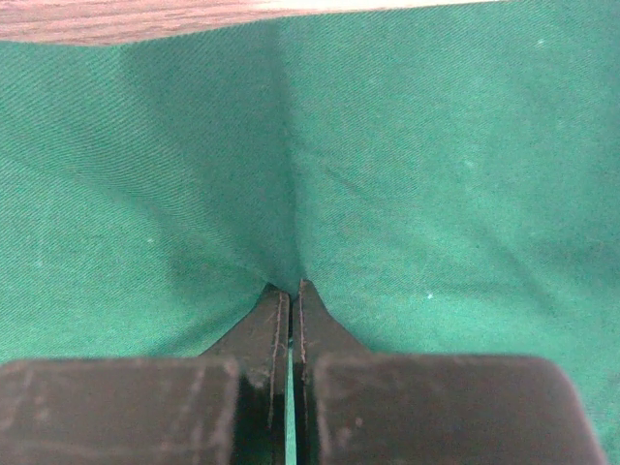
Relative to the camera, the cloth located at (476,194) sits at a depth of 13cm.
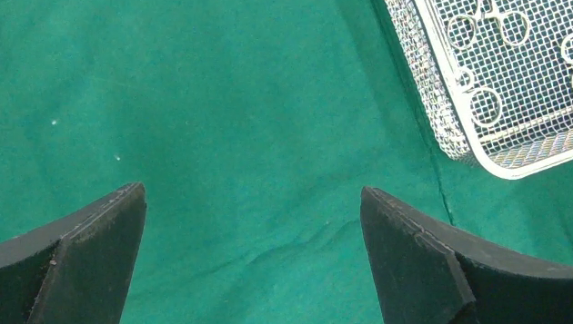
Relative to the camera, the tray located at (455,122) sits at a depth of 27cm.
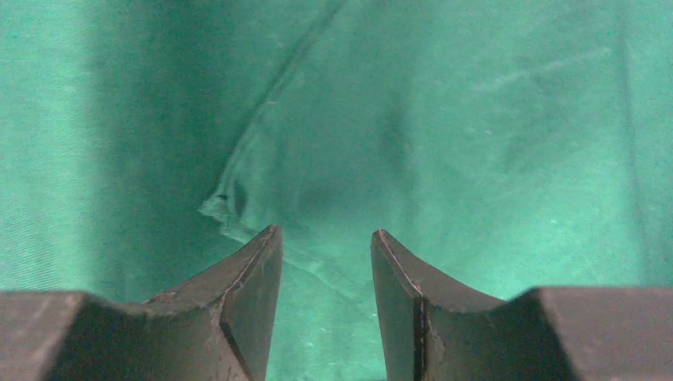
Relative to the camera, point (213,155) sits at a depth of 14cm.
